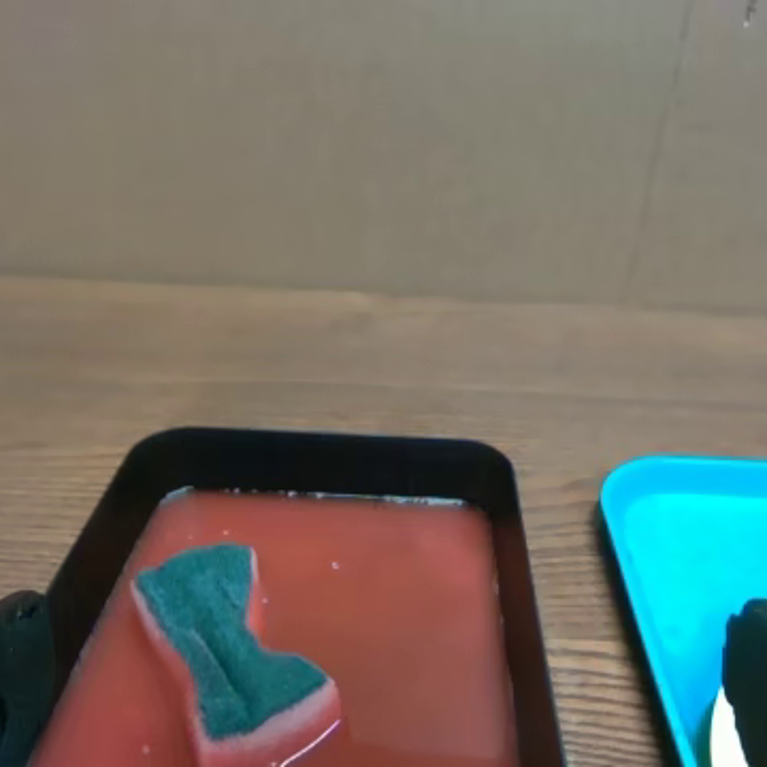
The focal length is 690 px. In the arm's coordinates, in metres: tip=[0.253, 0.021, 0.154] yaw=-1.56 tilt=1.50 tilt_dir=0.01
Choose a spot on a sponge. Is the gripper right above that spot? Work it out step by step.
Sponge: at (265, 710)
Going straight down, the gripper lands: below the picture
Error right in the picture: about -0.037 m
Error up in the picture: about 0.079 m
Picture right, in the arm's axes = (cos(yaw), sin(yaw)) = (cos(-1.56), sin(-1.56)) = (0.011, -1.000)
Picture up, in the arm's axes = (-sin(yaw), cos(yaw)) = (1.000, 0.011)
Move = error right * picture right + error up * picture up = -0.037 * (0.011, -1.000) + 0.079 * (1.000, 0.011) = (0.079, 0.038) m
Goal = tip + move = (0.253, 0.021) + (0.079, 0.038) = (0.332, 0.059) m
Distance to move = sqrt(0.079^2 + 0.038^2) = 0.088 m
Lined up (within 0.02 m)? 0.088 >= 0.02, so no
